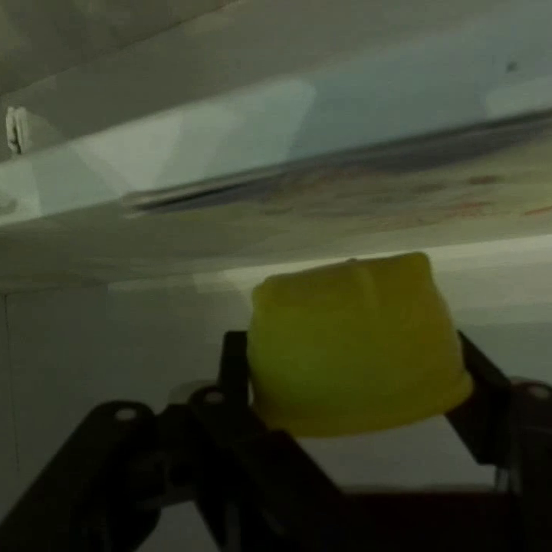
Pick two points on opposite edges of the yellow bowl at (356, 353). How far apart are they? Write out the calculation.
Physical size ≈ 5.0 cm
Edge pixels: (251, 369), (455, 327)
Size in the image = sqrt((455 - 251)^2 + (369 - 327)^2) = 208 px
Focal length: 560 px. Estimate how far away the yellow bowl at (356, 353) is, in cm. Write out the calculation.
Depth = focal length * physical size / size in the image = 560 * 5.0 / 208 = 13.5 cm
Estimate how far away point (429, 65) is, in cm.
11.0
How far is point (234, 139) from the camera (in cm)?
13.1
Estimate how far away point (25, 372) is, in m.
0.774
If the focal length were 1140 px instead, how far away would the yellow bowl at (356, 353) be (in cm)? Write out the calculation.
Depth = focal length * physical size / size in the image = 1140 * 5.0 / 208 = 27.4 cm
